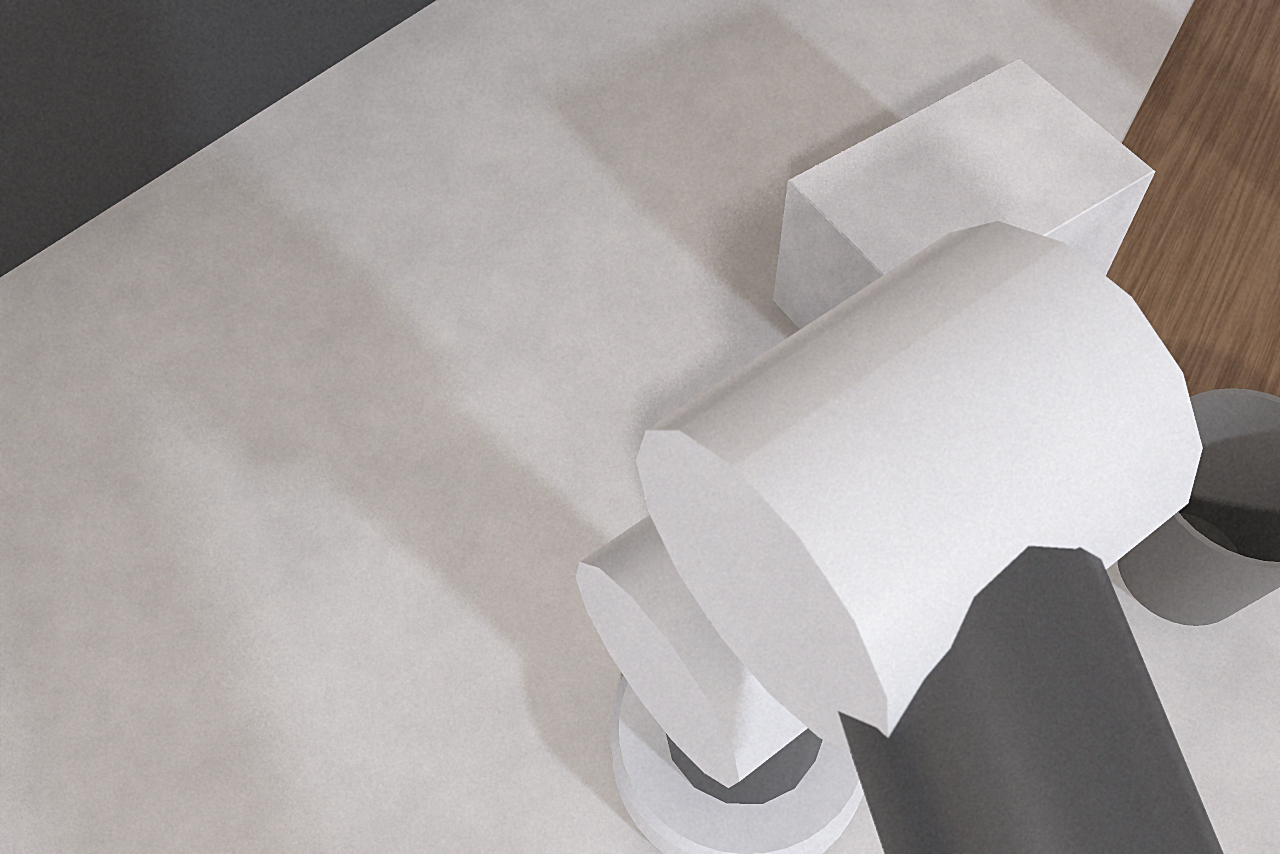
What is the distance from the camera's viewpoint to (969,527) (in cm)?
25.3

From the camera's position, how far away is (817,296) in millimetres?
662

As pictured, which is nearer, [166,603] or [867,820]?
[867,820]

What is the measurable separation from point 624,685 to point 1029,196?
308mm

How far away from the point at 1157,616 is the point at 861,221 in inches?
9.39

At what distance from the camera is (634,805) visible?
533mm

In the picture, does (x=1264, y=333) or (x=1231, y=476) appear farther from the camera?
(x=1264, y=333)

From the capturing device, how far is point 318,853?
55.5cm

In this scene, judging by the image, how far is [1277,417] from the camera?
0.57 metres

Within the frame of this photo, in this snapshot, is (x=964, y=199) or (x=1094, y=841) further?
(x=964, y=199)

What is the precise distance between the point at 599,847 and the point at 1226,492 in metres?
0.34

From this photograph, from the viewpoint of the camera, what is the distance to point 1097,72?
80.5 centimetres

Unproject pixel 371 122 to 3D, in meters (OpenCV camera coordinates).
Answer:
(-0.169, -0.191, 0.790)

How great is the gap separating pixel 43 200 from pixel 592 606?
47.1 cm

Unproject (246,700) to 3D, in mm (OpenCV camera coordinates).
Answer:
(-185, 129, 592)

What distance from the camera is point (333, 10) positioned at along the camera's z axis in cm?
79.0

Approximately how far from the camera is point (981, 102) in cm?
65.3
